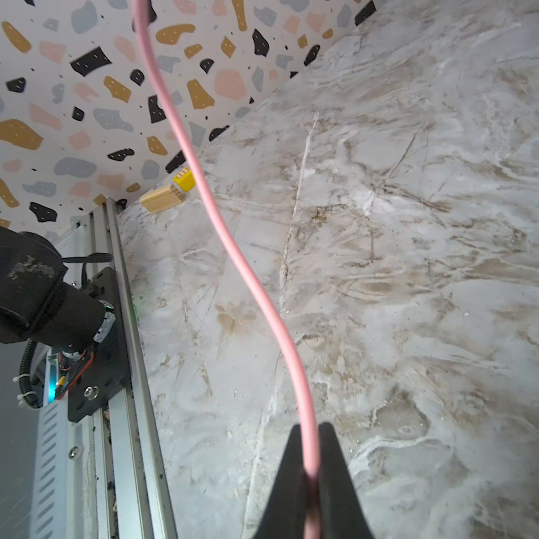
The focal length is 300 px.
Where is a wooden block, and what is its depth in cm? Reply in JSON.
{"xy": [161, 199], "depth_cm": 47.0}
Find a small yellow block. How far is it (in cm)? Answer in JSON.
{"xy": [182, 178], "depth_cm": 48.2}
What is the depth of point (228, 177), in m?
0.47
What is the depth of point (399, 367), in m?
0.23
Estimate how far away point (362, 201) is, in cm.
33.4
